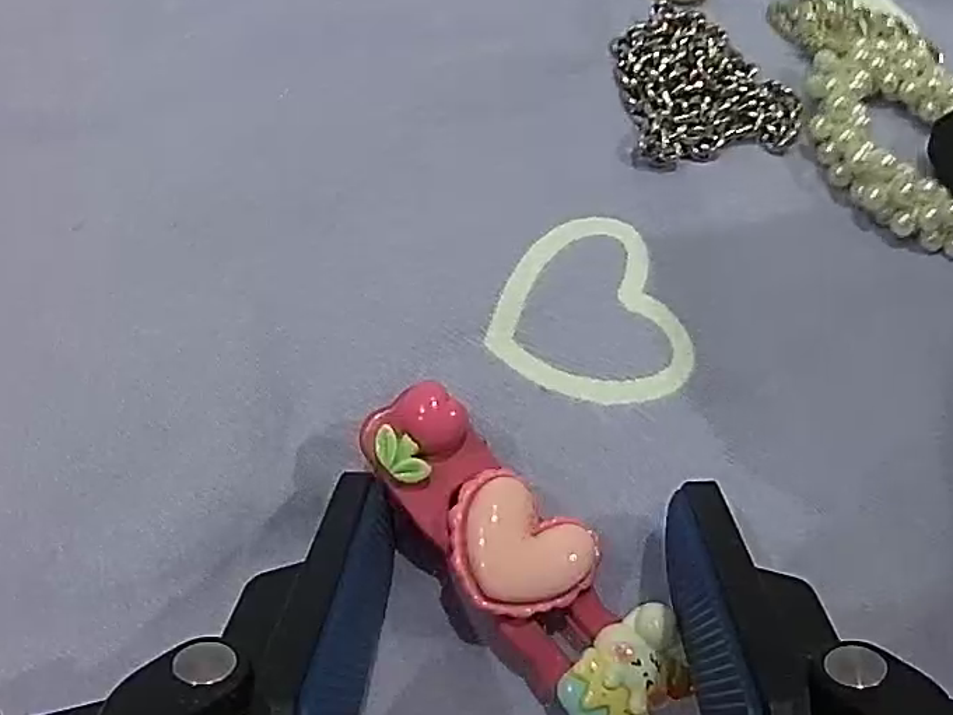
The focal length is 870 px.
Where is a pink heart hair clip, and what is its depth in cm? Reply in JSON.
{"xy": [525, 572], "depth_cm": 10.9}
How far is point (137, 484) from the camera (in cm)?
11.9
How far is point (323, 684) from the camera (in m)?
0.08
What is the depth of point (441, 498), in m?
0.12
